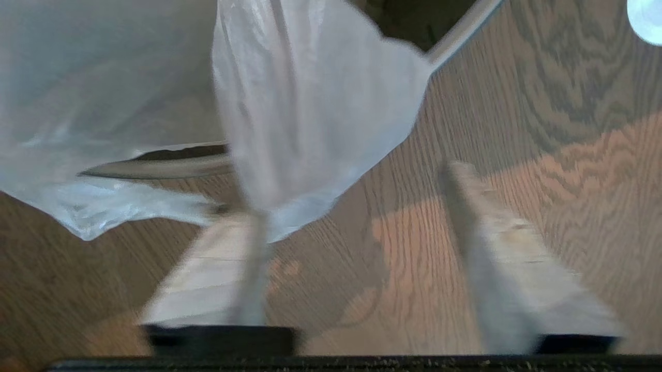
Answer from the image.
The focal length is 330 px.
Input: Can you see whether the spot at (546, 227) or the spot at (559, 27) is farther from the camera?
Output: spot at (546, 227)
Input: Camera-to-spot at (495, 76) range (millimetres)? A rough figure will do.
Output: 429
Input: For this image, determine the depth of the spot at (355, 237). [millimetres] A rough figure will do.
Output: 485
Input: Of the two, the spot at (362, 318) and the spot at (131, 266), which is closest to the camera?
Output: spot at (131, 266)
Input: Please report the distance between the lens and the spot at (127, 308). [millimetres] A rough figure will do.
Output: 475
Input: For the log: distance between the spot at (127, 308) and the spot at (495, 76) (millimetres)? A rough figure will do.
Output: 596
